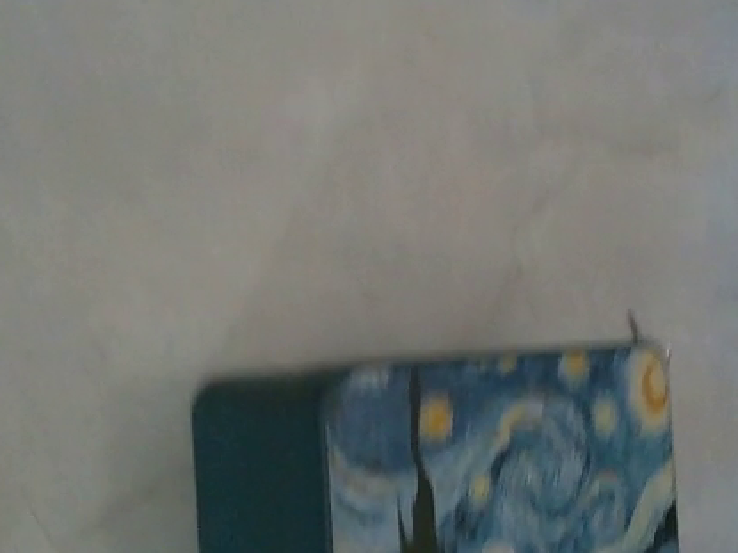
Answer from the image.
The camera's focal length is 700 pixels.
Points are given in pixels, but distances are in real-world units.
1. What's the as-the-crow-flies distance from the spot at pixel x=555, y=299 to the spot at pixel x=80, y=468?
approximately 24.5 cm
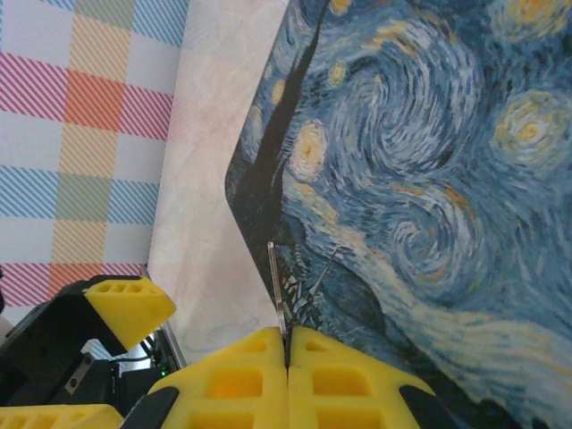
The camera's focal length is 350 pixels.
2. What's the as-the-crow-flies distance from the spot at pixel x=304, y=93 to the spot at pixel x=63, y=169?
approximately 62.0 cm
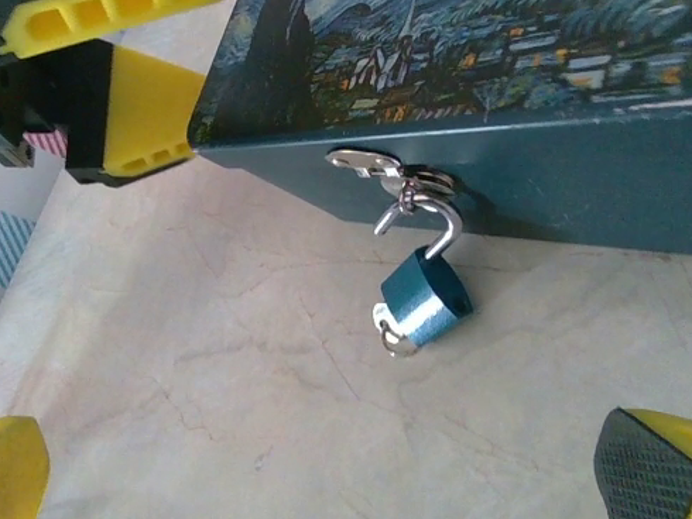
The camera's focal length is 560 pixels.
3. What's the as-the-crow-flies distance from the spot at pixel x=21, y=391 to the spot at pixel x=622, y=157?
approximately 49.6 cm
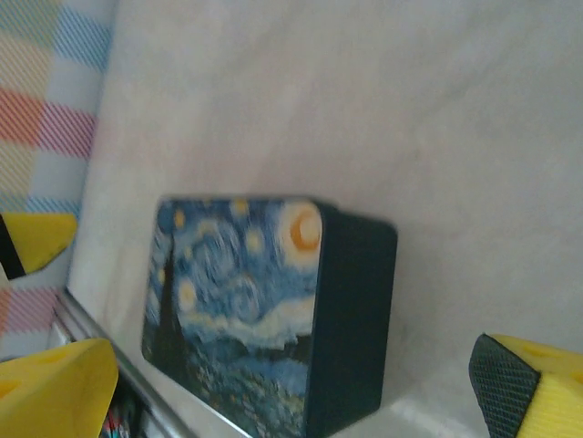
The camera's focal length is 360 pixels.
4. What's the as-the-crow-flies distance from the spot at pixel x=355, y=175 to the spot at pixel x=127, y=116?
approximately 44.8 cm
